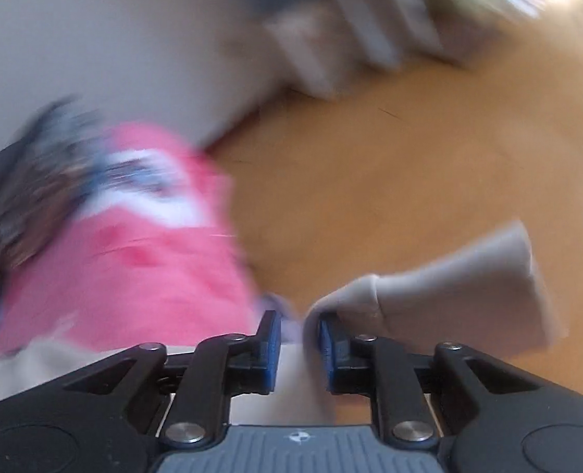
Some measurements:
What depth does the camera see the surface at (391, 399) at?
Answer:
About 6.8 cm from the camera.
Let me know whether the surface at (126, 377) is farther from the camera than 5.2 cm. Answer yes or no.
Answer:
Yes
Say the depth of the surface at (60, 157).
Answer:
Looks like 49.7 cm.
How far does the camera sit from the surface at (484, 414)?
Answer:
Around 5.9 cm.
